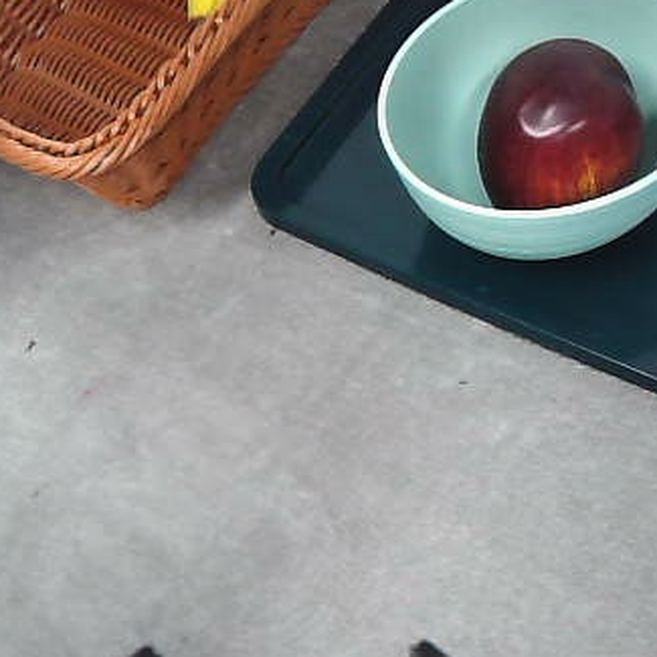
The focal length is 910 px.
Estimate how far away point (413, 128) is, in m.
0.357
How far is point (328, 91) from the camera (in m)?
0.433
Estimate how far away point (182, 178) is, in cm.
44.0
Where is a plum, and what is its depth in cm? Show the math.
Location: (560, 124)
Edges: (482, 125), (641, 125)
Span in pixels = 641 − 482 = 159 px
True span ≈ 5.5 cm
Depth = focal length × true span / span in pixels = 910 × 5.5 / 159 = 31.5 cm
